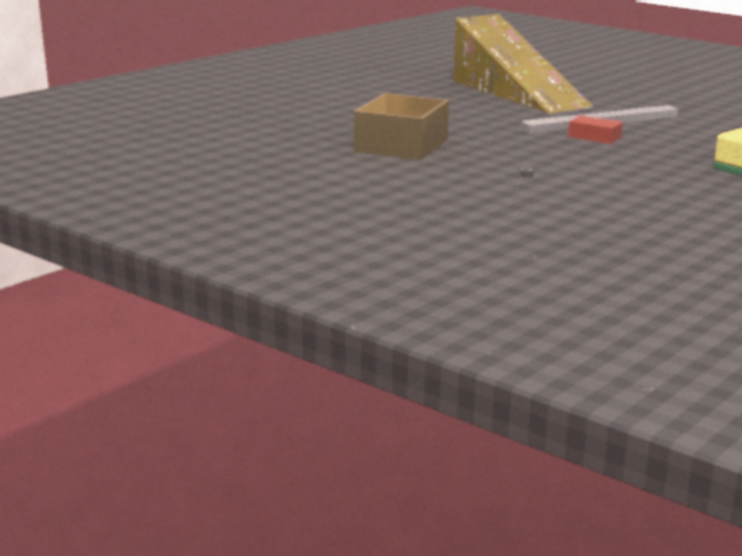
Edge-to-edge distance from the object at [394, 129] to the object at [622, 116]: 0.077 m
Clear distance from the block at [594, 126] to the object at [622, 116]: 0.011 m
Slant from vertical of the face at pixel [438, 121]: 0 degrees
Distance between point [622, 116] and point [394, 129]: 0.242 m
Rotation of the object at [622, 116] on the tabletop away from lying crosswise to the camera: 25 degrees
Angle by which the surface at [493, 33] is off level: 23 degrees
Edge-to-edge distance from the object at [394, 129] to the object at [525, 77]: 0.138 m
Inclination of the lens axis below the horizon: 22 degrees
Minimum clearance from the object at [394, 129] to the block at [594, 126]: 0.106 m
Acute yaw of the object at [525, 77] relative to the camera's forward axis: 33 degrees
